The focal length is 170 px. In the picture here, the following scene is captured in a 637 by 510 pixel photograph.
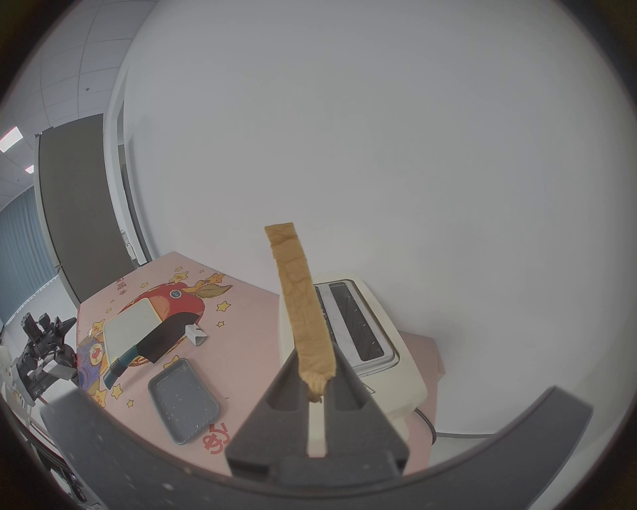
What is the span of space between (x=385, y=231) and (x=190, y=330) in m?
0.456

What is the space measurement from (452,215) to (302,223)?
0.260 metres

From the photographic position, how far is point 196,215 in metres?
0.521

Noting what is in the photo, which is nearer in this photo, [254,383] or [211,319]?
[254,383]

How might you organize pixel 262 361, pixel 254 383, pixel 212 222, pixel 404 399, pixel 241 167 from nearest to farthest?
pixel 404 399 < pixel 254 383 < pixel 262 361 < pixel 241 167 < pixel 212 222

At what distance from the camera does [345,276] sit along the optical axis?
27.7 centimetres

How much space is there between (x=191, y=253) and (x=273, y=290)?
481mm

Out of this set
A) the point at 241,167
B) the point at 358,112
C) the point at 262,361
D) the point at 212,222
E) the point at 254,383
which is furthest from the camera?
the point at 212,222

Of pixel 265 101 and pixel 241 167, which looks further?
pixel 241 167

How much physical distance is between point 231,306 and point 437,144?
0.554 m

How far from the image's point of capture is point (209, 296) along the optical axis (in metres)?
0.467

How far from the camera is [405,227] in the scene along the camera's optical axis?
0.838 ft

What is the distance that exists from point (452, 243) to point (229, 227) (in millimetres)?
521

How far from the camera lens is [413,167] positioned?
0.689 ft

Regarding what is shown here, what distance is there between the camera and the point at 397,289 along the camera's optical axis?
312 millimetres

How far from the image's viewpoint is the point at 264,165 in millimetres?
319

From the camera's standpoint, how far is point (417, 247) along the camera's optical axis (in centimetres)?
26.3

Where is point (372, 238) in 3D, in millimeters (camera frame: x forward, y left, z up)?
(286, -92, 28)

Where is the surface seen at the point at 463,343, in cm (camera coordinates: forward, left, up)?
(28.6, -32.3, -19.7)

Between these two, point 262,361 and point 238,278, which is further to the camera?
point 238,278

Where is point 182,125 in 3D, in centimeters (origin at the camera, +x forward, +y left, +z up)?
(38.9, 44.6, 42.4)

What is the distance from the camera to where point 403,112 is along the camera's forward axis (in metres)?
0.181

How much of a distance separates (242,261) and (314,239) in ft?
0.873
